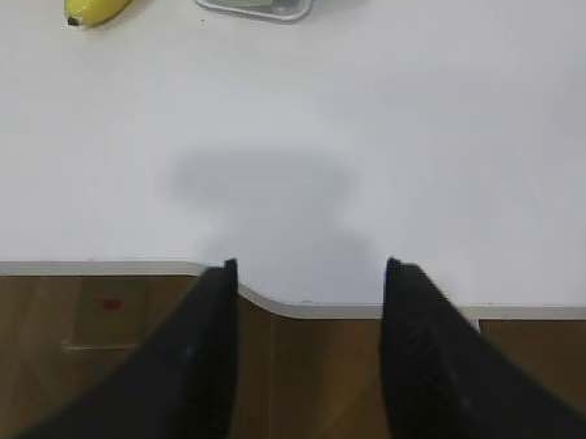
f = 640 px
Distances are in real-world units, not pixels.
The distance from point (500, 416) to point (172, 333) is 4.6 cm.
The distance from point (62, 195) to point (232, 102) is 11.2 cm.
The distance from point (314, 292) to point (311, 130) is 10.5 cm.
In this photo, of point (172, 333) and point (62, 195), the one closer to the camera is point (172, 333).
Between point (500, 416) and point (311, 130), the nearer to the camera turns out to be point (500, 416).
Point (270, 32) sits 42.4 cm from the camera.
